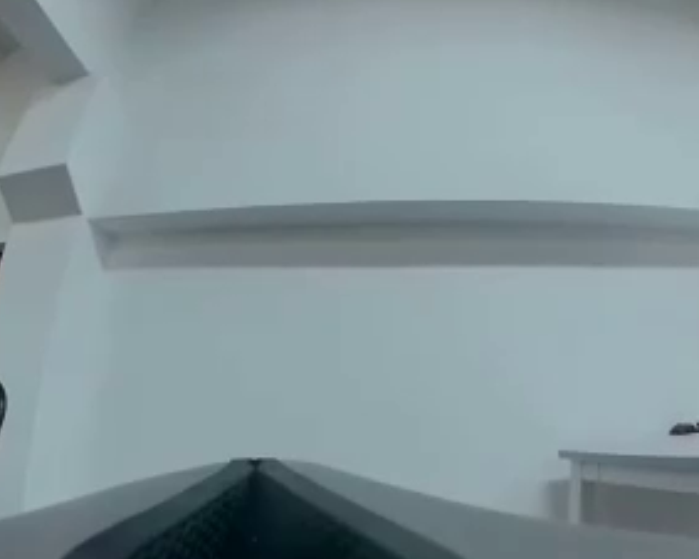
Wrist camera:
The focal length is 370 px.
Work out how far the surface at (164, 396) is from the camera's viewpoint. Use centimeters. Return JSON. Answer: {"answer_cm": 514.6}
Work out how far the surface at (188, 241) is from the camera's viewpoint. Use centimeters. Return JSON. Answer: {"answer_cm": 617.2}
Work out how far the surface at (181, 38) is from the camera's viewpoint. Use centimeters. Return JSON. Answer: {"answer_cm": 746.4}
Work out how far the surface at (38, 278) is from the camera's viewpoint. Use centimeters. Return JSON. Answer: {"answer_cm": 509.2}
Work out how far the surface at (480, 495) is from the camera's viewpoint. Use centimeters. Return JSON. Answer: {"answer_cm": 480.6}
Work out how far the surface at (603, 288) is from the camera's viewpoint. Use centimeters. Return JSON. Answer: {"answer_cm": 600.5}
